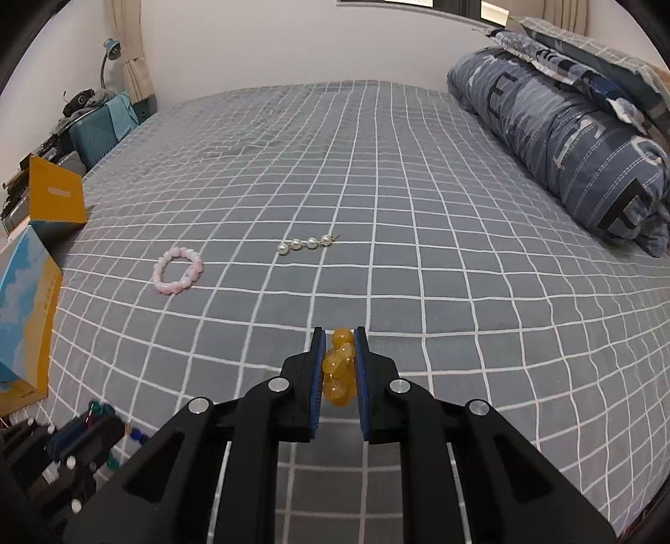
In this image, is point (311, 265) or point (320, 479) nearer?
point (320, 479)

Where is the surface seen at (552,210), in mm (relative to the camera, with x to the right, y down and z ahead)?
(411, -122, 369)

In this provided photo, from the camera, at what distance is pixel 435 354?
0.636 feet

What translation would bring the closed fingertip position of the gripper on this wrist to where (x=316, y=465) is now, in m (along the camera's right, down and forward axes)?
(-0.018, 0.094, 0.009)

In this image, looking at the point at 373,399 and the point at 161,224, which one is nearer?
the point at 373,399

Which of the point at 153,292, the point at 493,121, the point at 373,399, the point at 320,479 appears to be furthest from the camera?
the point at 493,121

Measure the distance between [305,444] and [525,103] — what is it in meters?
0.738

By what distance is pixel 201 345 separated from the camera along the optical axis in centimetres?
19.3

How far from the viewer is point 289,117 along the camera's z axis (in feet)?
2.204

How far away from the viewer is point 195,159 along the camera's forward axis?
1.667ft

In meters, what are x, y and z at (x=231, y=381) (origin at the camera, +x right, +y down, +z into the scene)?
(-0.086, 0.085, 0.176)

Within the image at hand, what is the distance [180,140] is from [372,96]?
66.0cm

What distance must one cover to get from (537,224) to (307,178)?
38.8cm

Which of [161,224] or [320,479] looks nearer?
[320,479]

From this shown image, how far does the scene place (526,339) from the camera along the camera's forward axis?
0.632 feet

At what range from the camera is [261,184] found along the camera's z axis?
39.2 centimetres

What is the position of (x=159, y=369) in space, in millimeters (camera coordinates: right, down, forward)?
(-160, 85, 174)

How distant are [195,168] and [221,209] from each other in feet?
0.766

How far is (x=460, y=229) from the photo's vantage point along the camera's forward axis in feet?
0.997

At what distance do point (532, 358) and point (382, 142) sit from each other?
52.5 cm

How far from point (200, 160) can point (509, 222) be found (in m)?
0.631

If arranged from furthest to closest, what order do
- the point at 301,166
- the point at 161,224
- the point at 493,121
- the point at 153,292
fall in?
the point at 493,121, the point at 301,166, the point at 161,224, the point at 153,292

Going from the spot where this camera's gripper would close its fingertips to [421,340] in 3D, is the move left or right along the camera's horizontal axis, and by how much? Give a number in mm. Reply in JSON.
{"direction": "right", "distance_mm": 65}

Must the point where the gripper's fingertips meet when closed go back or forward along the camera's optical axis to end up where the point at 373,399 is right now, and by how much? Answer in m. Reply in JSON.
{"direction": "back", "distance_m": 0.053}

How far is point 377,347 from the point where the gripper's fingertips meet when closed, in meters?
0.079

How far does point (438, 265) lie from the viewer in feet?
0.843

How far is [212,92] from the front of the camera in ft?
2.865
